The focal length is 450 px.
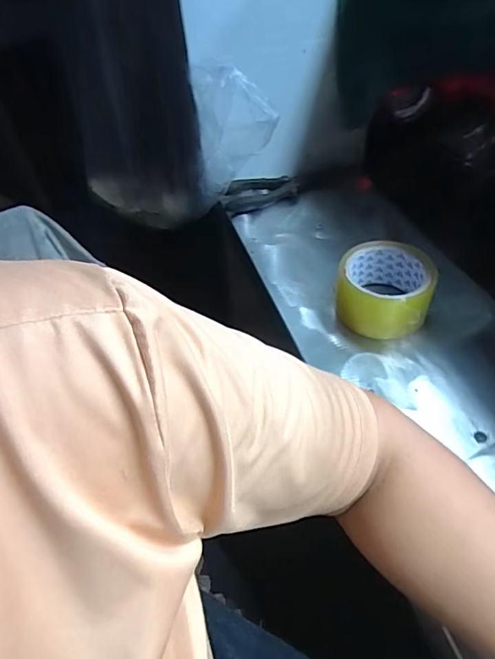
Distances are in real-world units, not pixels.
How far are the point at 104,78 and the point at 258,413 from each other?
0.690 m

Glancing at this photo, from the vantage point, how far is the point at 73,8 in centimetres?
66.4

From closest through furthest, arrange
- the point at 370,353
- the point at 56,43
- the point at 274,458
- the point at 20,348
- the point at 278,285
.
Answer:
the point at 20,348 < the point at 274,458 < the point at 370,353 < the point at 278,285 < the point at 56,43

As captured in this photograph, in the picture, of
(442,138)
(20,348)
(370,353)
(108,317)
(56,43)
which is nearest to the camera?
(20,348)

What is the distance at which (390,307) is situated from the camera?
450 mm

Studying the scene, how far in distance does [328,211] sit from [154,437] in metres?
0.533

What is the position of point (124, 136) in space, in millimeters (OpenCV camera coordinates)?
(-206, -321, 748)

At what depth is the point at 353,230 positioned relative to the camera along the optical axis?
0.603m

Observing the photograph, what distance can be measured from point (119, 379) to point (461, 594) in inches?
9.67

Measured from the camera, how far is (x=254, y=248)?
597 millimetres

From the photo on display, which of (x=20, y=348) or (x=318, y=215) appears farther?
(x=318, y=215)

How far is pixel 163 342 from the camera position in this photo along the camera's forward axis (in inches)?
7.71

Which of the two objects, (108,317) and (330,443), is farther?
(330,443)

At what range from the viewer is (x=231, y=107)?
535 millimetres

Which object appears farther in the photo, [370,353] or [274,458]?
[370,353]

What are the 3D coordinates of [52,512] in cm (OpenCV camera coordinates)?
(-7.1, 6.7, 16.3)

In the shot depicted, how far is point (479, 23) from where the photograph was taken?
2.109 ft

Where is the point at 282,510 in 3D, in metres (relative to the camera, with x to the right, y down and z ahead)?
(0.021, 0.111, 0.275)

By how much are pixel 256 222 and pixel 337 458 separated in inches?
16.65

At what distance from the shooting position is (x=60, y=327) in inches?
6.89

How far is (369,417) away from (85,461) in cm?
19.3

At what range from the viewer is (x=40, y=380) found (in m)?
0.168

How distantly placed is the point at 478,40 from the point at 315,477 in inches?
28.49
